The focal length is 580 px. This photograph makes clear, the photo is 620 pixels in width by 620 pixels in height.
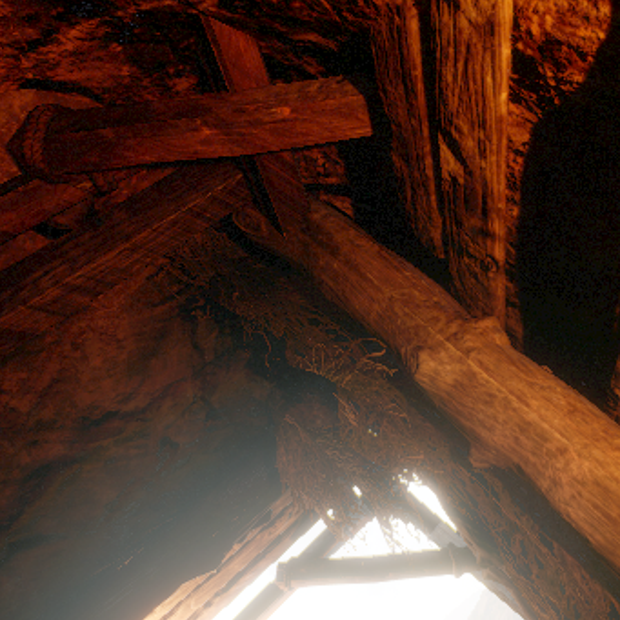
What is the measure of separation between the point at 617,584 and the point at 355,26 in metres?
2.02

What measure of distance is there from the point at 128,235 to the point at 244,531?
2674 millimetres

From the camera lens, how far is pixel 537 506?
209 cm

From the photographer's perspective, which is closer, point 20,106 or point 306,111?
point 306,111

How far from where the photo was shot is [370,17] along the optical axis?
1.60m

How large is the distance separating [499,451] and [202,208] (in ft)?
5.28

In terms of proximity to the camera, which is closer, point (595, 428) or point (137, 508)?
point (595, 428)

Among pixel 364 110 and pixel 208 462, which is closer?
pixel 364 110

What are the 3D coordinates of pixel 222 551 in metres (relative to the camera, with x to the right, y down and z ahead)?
(-0.57, 1.69, 4.32)

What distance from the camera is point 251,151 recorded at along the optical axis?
2.16 metres

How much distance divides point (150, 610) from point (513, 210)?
12.0ft

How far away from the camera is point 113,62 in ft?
7.36

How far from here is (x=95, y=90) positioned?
2324 millimetres

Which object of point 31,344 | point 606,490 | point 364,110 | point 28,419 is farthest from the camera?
point 28,419

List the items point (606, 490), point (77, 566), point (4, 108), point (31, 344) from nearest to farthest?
point (606, 490) < point (4, 108) < point (31, 344) < point (77, 566)

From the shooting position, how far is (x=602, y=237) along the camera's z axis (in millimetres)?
1819

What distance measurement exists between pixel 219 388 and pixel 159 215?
150 cm

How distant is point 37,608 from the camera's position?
3.99 metres

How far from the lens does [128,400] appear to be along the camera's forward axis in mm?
3457

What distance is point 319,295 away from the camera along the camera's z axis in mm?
2974

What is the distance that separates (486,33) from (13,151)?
1.75m

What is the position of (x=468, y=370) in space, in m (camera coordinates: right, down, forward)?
(0.56, 0.21, 1.98)

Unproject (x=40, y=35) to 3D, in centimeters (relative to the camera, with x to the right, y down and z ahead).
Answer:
(-85, -90, 202)
